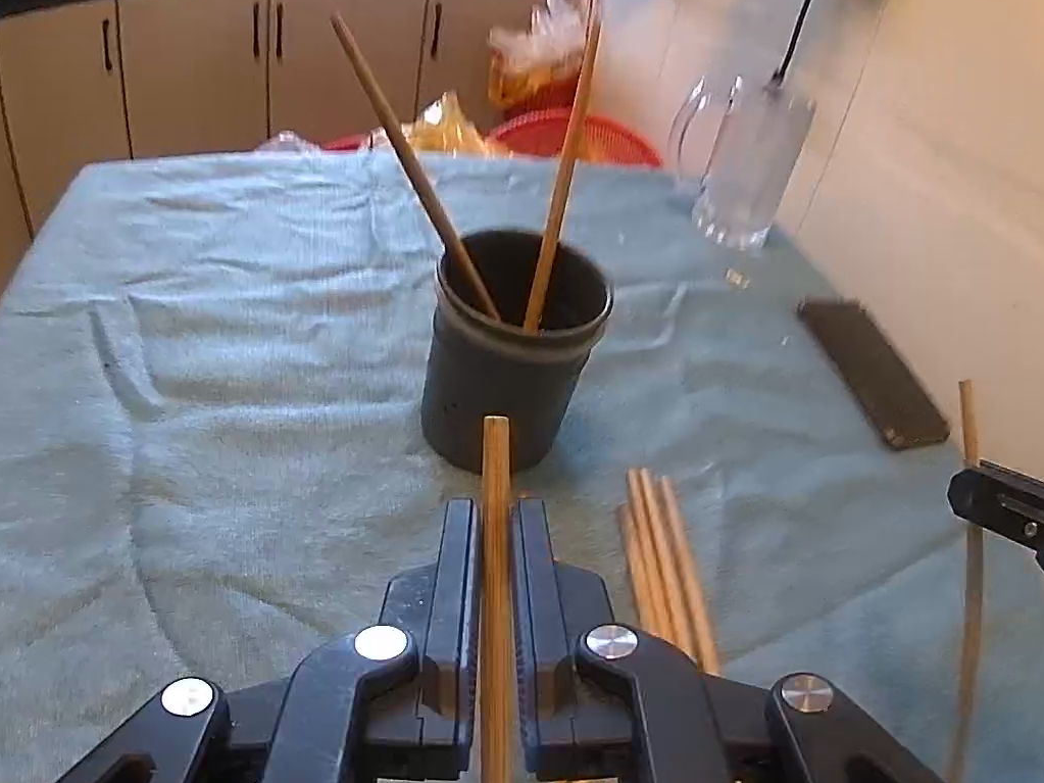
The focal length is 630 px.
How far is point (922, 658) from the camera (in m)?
0.260
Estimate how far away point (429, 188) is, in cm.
26.4
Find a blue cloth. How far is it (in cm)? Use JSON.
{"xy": [181, 466], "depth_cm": 28.9}
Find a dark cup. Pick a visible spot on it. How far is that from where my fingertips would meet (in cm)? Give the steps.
Where the fingertips would meet: at (495, 519), depth ≈ 13.1 cm
Dark cup: at (487, 369), depth ≈ 27.3 cm
Ahead = object depth − fingertip depth = 27.3 − 13.1 = 14.2 cm
Right of the fingertips ≈ -0.4 cm
Down from the fingertips ≈ -2.9 cm
Straight-line distance = √(ahead² + right² + down²) = √(14.2² + (-0.4)² + (-2.9)²) = 14.5 cm
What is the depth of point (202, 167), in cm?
51.3
